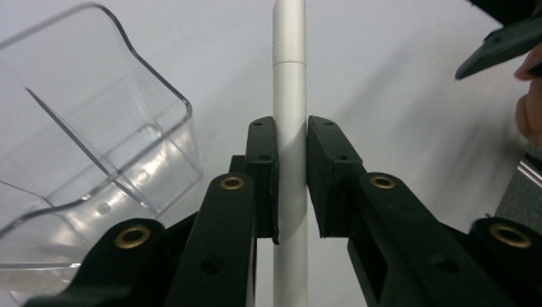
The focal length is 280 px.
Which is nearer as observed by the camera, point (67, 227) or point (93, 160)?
point (67, 227)

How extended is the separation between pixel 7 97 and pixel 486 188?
31.4cm

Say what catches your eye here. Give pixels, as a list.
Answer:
- clear container [96, 128]

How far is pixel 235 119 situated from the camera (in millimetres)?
219

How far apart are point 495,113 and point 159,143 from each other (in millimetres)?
300

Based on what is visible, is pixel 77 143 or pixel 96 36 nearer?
pixel 96 36

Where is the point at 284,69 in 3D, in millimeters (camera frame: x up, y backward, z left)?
(28, -93, -4)

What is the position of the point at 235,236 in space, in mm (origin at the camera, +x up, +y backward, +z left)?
(-16, -55, 7)

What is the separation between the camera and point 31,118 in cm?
19.4

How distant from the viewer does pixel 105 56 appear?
0.13 m

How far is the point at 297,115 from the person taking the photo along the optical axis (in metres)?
0.09

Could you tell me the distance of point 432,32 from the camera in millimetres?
291

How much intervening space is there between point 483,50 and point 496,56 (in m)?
0.01

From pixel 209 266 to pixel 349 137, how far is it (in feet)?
0.65

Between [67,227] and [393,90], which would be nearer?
[67,227]

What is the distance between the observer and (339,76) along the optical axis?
0.25 meters

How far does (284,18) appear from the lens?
0.10 m

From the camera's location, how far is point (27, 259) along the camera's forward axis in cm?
9.8
